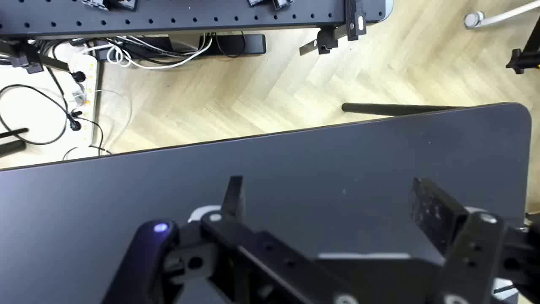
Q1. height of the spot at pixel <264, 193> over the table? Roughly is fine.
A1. 0 mm.

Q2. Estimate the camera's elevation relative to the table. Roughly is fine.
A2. 500 mm.

